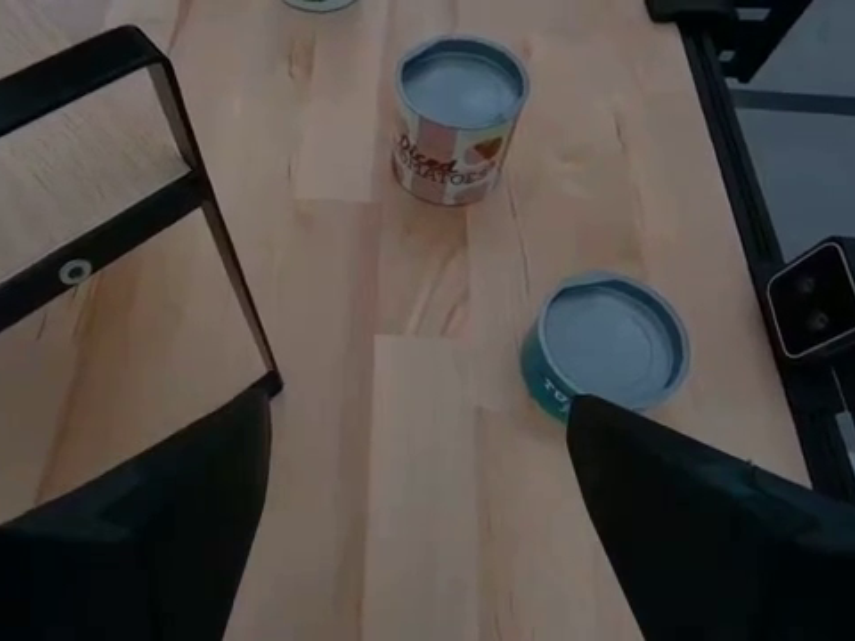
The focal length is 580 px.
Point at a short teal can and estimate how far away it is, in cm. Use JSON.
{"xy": [608, 337], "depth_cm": 24.9}
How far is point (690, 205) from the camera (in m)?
0.318
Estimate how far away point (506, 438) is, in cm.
25.5
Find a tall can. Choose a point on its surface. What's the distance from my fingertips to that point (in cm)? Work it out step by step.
Where the fingertips would meet: at (433, 427), depth ~ 11.0 cm
Tall can: at (460, 77), depth ~ 28.4 cm
Forward = object depth - fingertip depth = 28.4 - 11.0 = 17.4 cm
Right of the fingertips ~ 3.0 cm
Down from the fingertips ~ -14.2 cm
Total distance = sqrt(forward**2 + right**2 + down**2) = sqrt(17.4**2 + 3.0**2 + (-14.2)**2) = 22.7 cm
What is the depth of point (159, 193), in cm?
12.8
